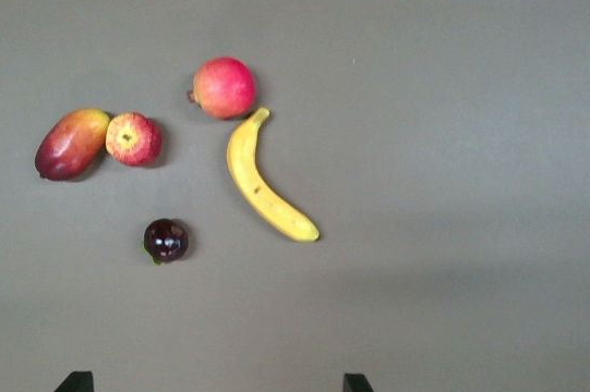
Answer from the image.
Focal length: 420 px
1. Would pushing the yellow banana at column 276, row 209 toward the small dark fruit at column 165, row 242 send it rightward in this image?
no
2. Measuring distance in pixels from the image's bottom edge, which of the yellow banana at column 276, row 209 or the apple at column 133, row 138 is closer?
the yellow banana
3. Which of the small dark fruit at column 165, row 242 or the apple at column 133, row 138 has the larger y coordinate if y increases upward in the image?
the apple
4. If every pixel's y is replaced by the image height minus y, which side of the small dark fruit at column 165, row 242 does the yellow banana at column 276, row 209 land on, right or left?
right
5. To centre the apple at column 133, row 138, which direction would be counterproductive to pan, right or left?
right
